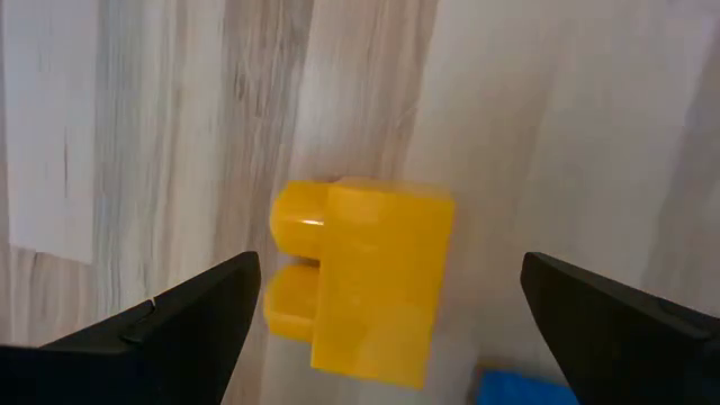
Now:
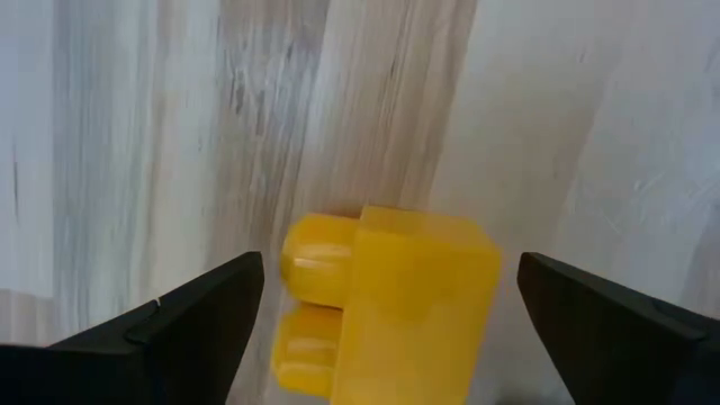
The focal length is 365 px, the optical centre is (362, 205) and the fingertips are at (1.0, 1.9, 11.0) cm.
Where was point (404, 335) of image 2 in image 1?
[373, 283]
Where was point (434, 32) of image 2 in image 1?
[403, 21]
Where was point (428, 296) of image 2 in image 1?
[392, 246]
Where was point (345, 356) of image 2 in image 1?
[323, 303]
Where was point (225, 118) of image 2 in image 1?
[230, 103]
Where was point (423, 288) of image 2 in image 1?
[387, 239]
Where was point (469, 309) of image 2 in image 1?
[428, 257]
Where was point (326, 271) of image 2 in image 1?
[307, 229]
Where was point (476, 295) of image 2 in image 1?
[433, 243]
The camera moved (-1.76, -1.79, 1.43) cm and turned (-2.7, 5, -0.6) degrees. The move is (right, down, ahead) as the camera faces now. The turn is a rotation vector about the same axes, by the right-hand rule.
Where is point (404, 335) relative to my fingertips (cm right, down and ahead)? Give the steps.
Same point in image 1: (373, 283)
Lens distortion: small
Corrected for the turn = (373, 283) rotated by (2.7, -5, 0.6) degrees = (340, 265)
Parallax in y = 265 - 335 = -70 px
Pixels from centre = 265 - 205 = 60 px
Depth = (focal length · move down - pixels from centre · move ahead) / parallax = (365 · (-1.79) - 60 · 1.43) / (-70) = (-653.35 - 85.8) / (-70) = -739.15 / (-70) = 10.6 cm
Right of the camera = (x - centre x) · depth / focal length = (404 - 362) · 10.6 / 365 = 1.2 cm
Down from the camera = (y - centre y) · depth / focal length = (335 - 205) · 10.6 / 365 = 3.8 cm
From the fingertips = (right, down, depth) - fingertips = (1.2, 3.8, 10.6) - (1.0, 1.9, 11.0) = (0.2, 1.9, -0.4) cm
Between the fingers? maybe
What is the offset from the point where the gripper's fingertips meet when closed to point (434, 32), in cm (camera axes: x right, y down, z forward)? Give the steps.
Same point in image 1: (403, 21)
Lens distortion: small
Corrected for the turn = (403, 21) rotated by (2.7, -5, 0.6) degrees = (374, 0)
Parallax in x = 374 - 434 = -60 px
Pixels from centre = 374 - 362 = 12 px
Depth = (focal length · move right - pixels from centre · move ahead) / parallax = (365 · (-1.76) - 12 · 1.43) / (-60) = (-642.4 - 17.16) / (-60) = -659.56 / (-60) = 11.0 cm
Right of the camera = (x - centre x) · depth / focal length = (434 - 362) · 11.0 / 365 = 2.2 cm
Down from the camera = (y - centre y) · depth / focal length = (32 - 205) · 11.0 / 365 = -5.2 cm
From the fingertips = (right, down, depth) - fingertips = (2.2, -5.2, 11.0) - (1.0, 1.9, 11.0) = (1.2, -7.1, 0.0) cm
Between the fingers? no
